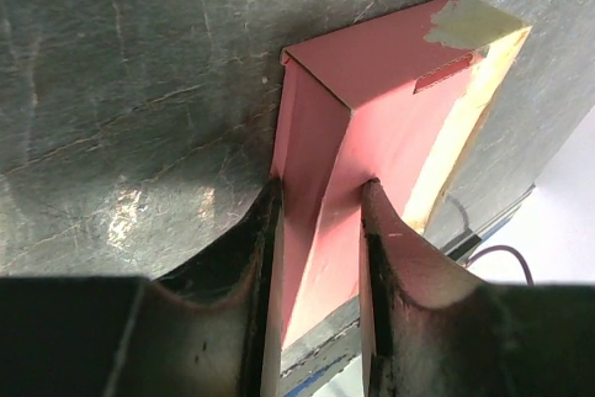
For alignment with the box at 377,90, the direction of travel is right.
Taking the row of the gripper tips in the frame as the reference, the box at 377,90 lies above it.
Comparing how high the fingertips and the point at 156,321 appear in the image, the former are higher.
